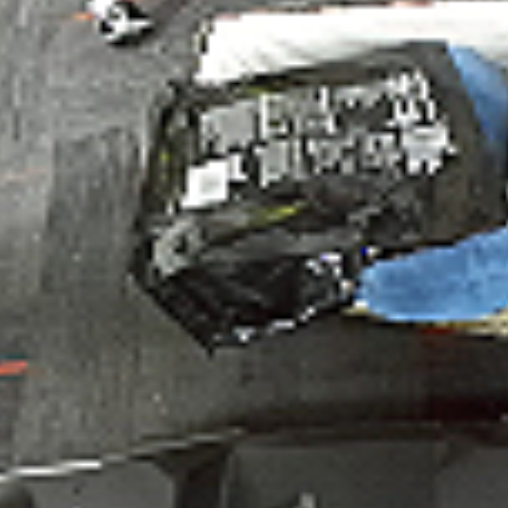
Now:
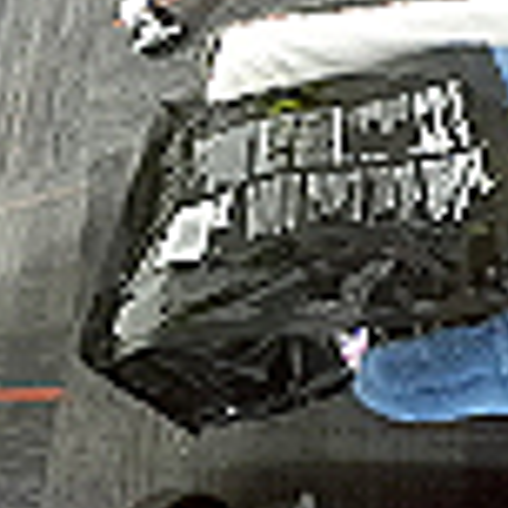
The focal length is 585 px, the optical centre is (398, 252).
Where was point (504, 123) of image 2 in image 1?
[461, 102]
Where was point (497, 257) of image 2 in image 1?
[464, 200]
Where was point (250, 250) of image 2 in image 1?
[265, 196]
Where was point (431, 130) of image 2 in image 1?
[404, 106]
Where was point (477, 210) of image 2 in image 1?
[446, 166]
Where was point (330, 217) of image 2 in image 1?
[329, 172]
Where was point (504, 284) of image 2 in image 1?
[470, 218]
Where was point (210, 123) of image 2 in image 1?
[212, 99]
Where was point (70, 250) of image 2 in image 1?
[35, 230]
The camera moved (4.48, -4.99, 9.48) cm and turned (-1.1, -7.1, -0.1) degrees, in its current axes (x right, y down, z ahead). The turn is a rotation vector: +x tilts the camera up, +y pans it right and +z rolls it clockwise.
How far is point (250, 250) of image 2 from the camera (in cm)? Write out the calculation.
In image 1: (265, 196)
Lens distortion: small
Corrected for the turn = (265, 196) rotated by (1.1, 7.1, 0.1) degrees = (339, 186)
Shift in x = 339 - 250 = 89 px
Pixels from centre = 339 - 398 = -59 px
Depth = (focal length · move right - pixels from centre · move ahead) / shift = (585 · 4.48 - (-59) · 9.48) / 89 = (2620.8 - (-559.32)) / 89 = 3180.12 / 89 = 35.7 cm
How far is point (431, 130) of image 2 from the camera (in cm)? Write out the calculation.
In image 1: (404, 106)
Lens distortion: small
Corrected for the turn = (404, 106) rotated by (1.1, 7.1, 0.1) degrees = (477, 93)
Shift in x = 477 - 431 = 46 px
Pixels from centre = 477 - 398 = 79 px
Depth = (focal length · move right - pixels from centre · move ahead) / shift = (585 · 4.48 - 79 · 9.48) / 46 = (2620.8 - 748.92) / 46 = 1871.88 / 46 = 40.7 cm
